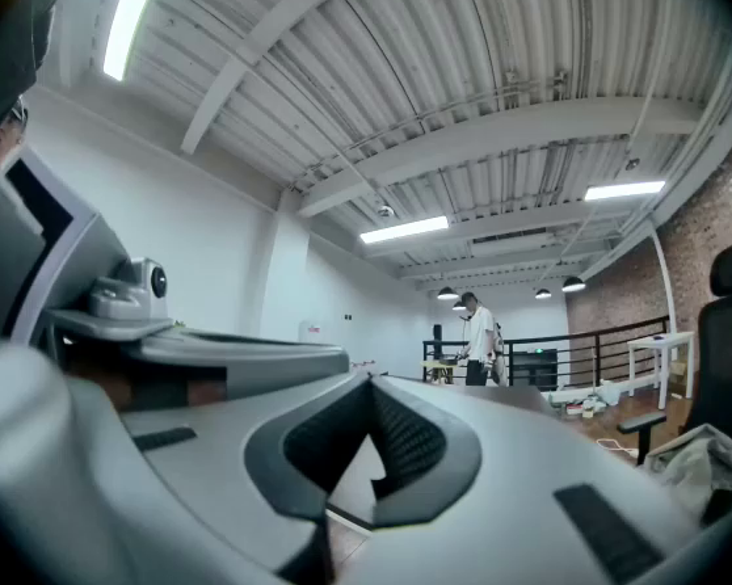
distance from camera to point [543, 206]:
234 centimeters
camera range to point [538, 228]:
270 centimeters
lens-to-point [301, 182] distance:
240 centimeters
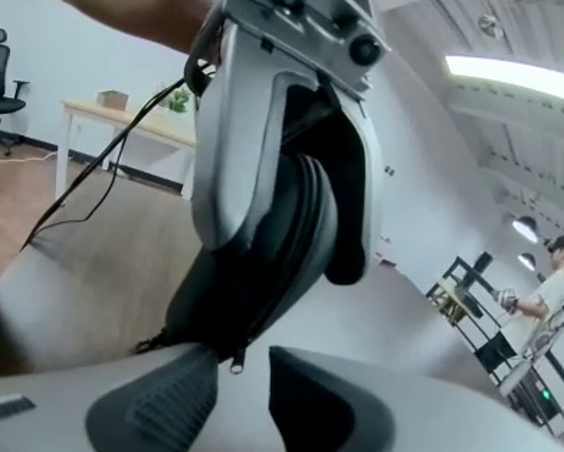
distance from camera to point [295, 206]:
11 centimeters
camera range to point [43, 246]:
18 centimeters
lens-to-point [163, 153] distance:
205 centimeters
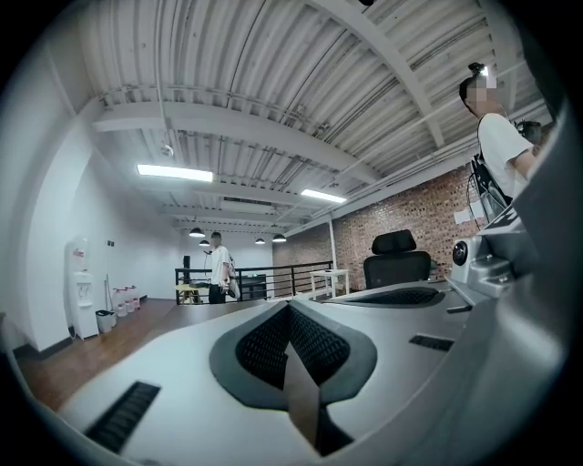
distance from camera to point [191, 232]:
370 centimeters
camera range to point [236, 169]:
270 centimeters
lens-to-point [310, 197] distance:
408 centimeters
